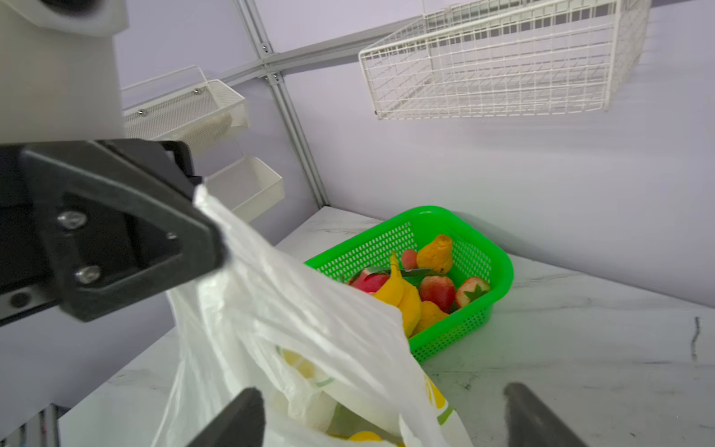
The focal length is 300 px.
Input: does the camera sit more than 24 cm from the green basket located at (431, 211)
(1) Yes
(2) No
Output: (1) Yes
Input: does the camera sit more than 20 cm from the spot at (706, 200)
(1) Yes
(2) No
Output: (1) Yes
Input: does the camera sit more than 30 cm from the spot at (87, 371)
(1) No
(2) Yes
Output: (2) Yes
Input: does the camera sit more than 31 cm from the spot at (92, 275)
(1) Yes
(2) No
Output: (2) No
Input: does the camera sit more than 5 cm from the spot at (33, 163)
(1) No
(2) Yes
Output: (2) Yes
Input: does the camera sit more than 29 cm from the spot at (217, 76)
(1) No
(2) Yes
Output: (2) Yes
